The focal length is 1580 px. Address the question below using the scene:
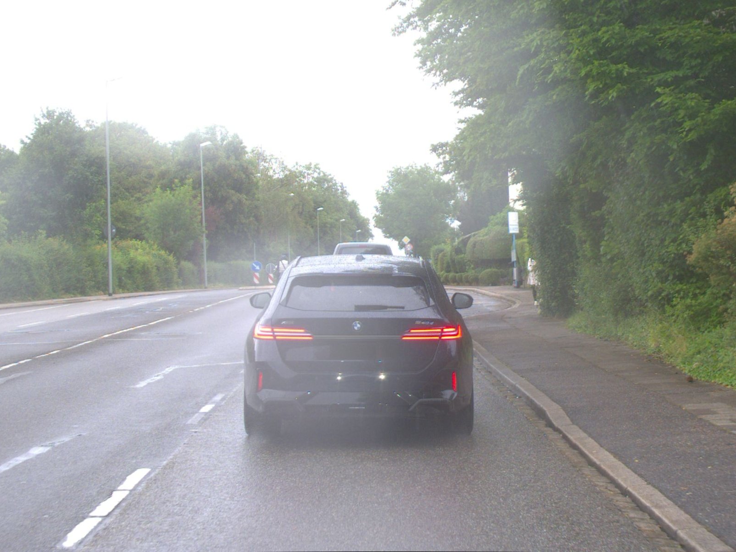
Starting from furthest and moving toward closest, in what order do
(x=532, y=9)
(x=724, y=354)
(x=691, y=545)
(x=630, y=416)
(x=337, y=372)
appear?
(x=532, y=9)
(x=724, y=354)
(x=630, y=416)
(x=337, y=372)
(x=691, y=545)

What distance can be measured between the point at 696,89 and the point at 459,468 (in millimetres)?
8895

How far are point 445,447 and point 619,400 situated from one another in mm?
3760

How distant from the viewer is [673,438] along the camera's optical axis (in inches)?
490

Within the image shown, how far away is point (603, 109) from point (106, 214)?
54.2 metres

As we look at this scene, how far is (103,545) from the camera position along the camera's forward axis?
844cm

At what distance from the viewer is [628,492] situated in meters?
10.4

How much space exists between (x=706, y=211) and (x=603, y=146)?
13.8 ft

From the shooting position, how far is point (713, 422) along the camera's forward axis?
524 inches

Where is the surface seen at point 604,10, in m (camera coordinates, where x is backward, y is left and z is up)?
(-22.47, -3.37, 3.77)

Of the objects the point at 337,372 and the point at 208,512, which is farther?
the point at 337,372

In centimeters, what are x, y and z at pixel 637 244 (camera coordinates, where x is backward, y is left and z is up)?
(-2146, -368, 42)

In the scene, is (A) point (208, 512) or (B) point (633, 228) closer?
(A) point (208, 512)

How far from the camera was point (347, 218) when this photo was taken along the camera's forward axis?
11820 mm

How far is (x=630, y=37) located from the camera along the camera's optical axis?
19.2 meters

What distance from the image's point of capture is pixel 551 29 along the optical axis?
78.1 feet

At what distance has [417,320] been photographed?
11.9m

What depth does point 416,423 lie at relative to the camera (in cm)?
1184

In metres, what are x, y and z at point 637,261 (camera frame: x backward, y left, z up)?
(-25.35, -4.34, 0.23)

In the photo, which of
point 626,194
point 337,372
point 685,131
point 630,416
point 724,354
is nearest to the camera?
point 337,372

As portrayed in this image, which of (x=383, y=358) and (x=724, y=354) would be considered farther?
(x=724, y=354)

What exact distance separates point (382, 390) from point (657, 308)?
13.3 metres

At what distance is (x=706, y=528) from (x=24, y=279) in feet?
190
